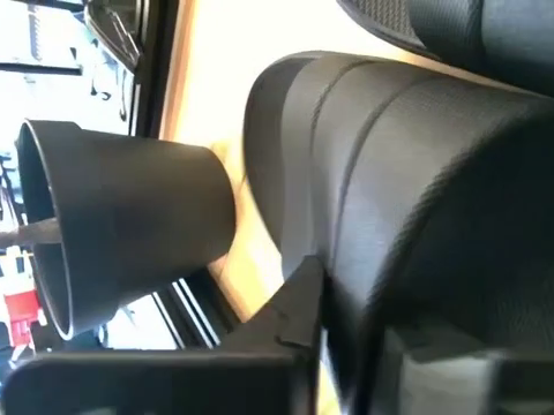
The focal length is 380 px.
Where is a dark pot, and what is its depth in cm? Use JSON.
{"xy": [135, 191], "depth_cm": 17.0}
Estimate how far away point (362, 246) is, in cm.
7.6
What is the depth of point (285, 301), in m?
0.07
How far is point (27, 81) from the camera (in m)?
3.29
